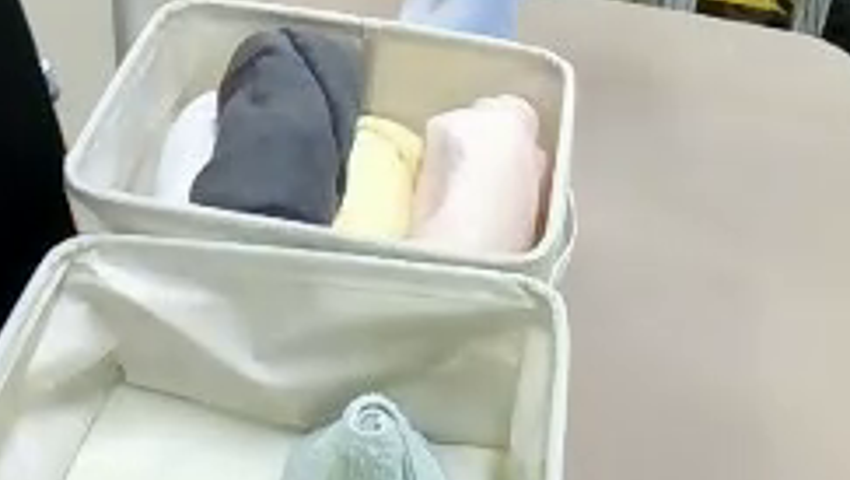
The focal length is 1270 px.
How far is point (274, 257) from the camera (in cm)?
67.1
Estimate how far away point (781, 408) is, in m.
0.787
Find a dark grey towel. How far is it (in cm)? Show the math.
Pixel: (288, 92)
Edge pixels: (223, 112), (349, 139)
Size in the image = √((349 - 223)² + (139 - 112)²) = 129 px
Real size ≈ 8.0 cm
Distance from the camera = focal length × real size / size in the image = 1270 × 8.0 / 129 = 78.8 cm
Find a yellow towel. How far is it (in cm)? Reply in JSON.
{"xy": [390, 152], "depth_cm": 83.1}
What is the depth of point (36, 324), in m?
0.657
